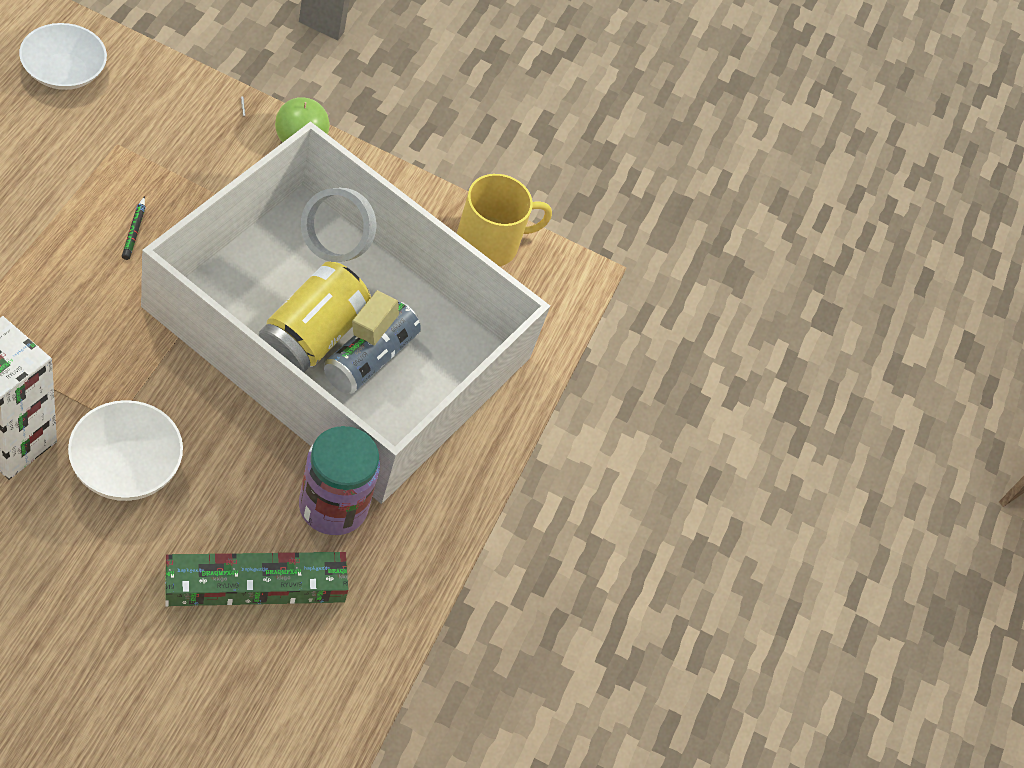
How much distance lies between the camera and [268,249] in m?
2.116

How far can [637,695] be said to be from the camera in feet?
9.379

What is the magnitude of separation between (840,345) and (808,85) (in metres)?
0.729

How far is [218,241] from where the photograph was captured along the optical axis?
6.814ft

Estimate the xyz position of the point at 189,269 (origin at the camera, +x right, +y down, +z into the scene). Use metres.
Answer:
(-0.410, -0.146, 2.059)

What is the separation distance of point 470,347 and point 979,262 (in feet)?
6.070

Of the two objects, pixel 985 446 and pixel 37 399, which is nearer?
pixel 37 399

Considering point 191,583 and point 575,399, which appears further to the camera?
point 575,399

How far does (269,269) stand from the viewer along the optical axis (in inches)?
82.65

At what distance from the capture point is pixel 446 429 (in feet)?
6.502

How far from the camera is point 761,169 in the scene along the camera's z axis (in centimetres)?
359.4

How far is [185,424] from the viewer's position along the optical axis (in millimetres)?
1959

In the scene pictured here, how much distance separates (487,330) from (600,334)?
1163 mm

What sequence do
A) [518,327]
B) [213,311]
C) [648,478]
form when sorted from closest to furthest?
[213,311]
[518,327]
[648,478]

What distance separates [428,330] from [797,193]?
66.53 inches

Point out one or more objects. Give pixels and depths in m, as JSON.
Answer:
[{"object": "mug", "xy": [500, 208], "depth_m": 2.202}, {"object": "bowl", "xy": [63, 55], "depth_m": 2.219}]

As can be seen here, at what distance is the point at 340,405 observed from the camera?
1876mm

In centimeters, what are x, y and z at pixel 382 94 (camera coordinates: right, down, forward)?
(-27.9, -62.3, 348.4)
